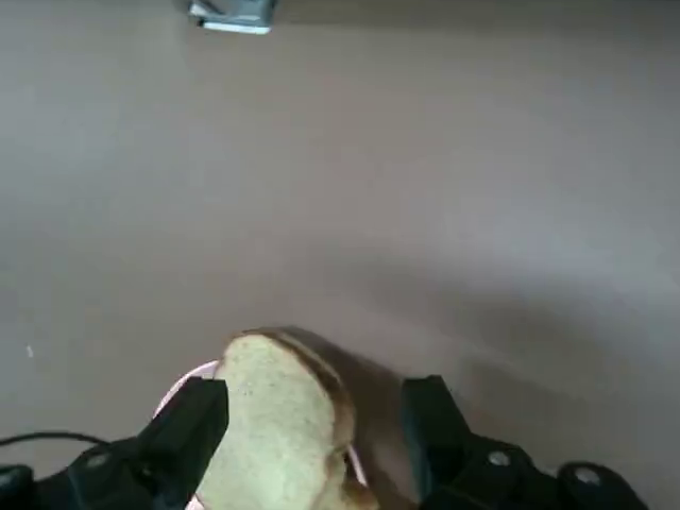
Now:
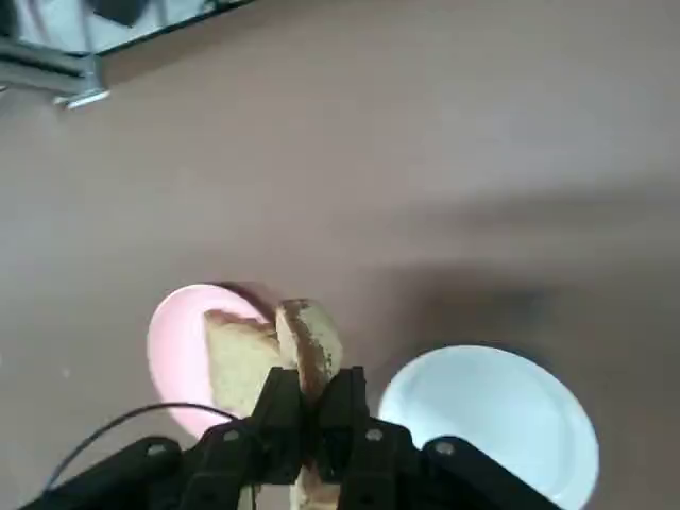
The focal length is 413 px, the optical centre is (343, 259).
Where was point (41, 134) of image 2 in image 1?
[149, 47]
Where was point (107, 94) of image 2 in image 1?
[266, 30]
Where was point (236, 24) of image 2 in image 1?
[530, 19]
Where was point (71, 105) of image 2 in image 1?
[209, 26]
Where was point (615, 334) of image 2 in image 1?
out of view
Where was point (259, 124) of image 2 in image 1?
[496, 179]
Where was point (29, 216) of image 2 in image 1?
[81, 139]
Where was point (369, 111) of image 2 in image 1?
out of view
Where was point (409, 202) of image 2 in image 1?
out of view
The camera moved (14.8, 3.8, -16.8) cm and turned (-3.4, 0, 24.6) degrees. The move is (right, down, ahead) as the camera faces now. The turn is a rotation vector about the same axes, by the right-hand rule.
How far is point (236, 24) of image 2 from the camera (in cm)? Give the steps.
Same point in image 1: (530, 19)
Lens distortion: small
With the camera's turn undone = (530, 19) rotated by (3.4, 0, -24.6) degrees = (411, -74)
Parallax in x = 411 - 236 = 175 px
Pixels from centre = 411 - 343 = 68 px
Depth = (focal length * move right - pixels from centre * move ahead) / parallax = (413 * 14.8 - 68 * (-16.8)) / 175 = (6112.4 - (-1142.4)) / 175 = 7254.8 / 175 = 41.5 cm
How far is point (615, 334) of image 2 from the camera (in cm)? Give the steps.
Same point in image 1: out of view, so can't triangulate
Estimated depth ≈ 32.3 cm
